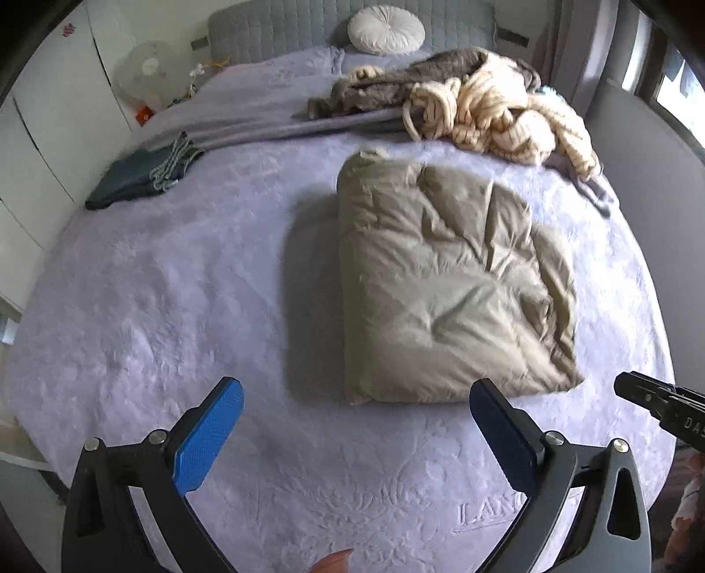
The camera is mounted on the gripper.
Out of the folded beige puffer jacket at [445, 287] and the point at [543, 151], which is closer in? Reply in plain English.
The folded beige puffer jacket at [445, 287] is closer.
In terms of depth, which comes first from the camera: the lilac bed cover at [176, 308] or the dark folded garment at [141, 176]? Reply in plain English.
The lilac bed cover is closer.
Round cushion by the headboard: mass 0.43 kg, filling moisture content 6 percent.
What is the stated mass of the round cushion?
0.43 kg.
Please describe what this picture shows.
A wide-angle view looks over a bed on which a folded padded garment lies, with rumpled fabrics and a round cushion near the headboard and black robotic grippers in the foreground.
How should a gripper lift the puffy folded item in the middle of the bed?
It should grasp a thick fold firmly but gently and lift slowly so that the item stays folded and the fabric does not snag.
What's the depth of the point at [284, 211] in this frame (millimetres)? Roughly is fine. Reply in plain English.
448 mm or so.
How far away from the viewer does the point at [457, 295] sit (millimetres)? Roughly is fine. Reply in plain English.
244 mm from the camera.
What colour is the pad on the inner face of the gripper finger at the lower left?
Bright blue.
